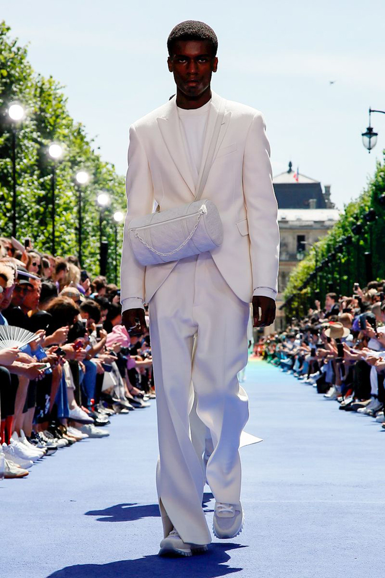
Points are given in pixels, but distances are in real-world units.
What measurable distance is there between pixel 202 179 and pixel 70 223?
166 ft

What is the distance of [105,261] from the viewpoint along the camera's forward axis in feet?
140

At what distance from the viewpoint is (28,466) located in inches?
421

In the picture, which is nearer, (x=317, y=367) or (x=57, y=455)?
(x=57, y=455)

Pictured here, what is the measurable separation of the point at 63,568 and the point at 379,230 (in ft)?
186

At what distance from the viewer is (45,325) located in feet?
40.4

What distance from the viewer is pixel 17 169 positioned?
4656 cm

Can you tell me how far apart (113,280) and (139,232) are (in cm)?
6994

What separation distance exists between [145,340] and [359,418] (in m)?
7.97

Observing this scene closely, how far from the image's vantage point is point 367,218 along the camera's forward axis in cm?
3425

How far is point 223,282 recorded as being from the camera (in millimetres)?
6258

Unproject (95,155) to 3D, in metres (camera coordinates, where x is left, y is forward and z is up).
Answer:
(6.28, 75.56, 8.59)

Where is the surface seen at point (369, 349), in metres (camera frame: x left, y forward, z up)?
(-2.69, 17.78, -0.92)

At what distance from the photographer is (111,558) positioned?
229 inches

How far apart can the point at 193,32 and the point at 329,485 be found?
423 cm

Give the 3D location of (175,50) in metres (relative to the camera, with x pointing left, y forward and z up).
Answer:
(0.09, 6.18, 1.26)

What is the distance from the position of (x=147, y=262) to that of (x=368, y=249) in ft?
202

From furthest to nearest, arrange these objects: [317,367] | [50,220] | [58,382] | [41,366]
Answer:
[50,220]
[317,367]
[58,382]
[41,366]

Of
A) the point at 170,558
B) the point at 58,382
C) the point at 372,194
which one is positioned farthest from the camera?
the point at 372,194

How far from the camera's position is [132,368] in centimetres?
2308

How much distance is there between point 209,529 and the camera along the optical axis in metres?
6.91

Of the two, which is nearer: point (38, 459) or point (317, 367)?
point (38, 459)

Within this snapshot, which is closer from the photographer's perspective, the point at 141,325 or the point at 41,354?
the point at 141,325
